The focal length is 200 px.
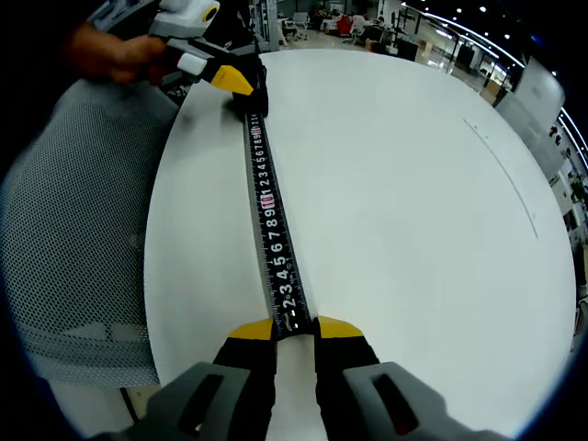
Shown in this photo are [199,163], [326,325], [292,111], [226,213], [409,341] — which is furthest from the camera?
[292,111]

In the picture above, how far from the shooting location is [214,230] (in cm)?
16.0

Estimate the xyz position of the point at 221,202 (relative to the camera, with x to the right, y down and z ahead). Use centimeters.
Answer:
(-7.1, -2.3, 17.2)

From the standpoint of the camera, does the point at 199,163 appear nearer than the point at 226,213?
No

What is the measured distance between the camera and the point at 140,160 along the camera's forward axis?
19.9 cm

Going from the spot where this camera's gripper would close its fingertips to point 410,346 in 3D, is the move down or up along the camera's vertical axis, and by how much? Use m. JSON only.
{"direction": "down", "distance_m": 0.033}

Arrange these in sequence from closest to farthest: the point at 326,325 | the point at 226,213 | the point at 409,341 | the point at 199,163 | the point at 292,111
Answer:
the point at 326,325 < the point at 409,341 < the point at 226,213 < the point at 199,163 < the point at 292,111

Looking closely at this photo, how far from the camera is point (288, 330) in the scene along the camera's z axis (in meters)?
0.110

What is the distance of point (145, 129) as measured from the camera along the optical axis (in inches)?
8.33

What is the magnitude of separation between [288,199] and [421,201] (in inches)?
5.29

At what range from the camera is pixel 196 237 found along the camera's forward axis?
15.8cm

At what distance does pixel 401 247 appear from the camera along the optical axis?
15.0 centimetres

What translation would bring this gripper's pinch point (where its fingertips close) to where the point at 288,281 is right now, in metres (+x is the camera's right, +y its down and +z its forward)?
(-0.011, -0.025, 0.004)

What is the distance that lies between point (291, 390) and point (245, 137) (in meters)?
0.252

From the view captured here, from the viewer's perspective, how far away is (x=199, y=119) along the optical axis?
0.797ft

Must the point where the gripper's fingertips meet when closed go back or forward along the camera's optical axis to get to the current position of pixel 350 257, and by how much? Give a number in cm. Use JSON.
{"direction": "forward", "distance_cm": 2.2}

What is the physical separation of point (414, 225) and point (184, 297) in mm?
214

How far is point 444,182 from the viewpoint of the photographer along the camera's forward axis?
0.595 ft

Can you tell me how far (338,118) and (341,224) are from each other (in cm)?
16.0

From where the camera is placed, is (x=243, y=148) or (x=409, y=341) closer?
(x=409, y=341)

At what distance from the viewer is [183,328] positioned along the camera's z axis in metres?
0.124

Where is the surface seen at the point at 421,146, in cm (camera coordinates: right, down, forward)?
(16.7, -10.9, 20.7)

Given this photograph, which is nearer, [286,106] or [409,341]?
[409,341]

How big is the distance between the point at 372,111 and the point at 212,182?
24.3 centimetres

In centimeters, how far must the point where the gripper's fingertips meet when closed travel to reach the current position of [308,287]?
2.2

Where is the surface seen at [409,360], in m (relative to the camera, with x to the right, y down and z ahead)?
(0.089, 0.106, 0.108)

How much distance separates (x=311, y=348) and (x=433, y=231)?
15.1 cm
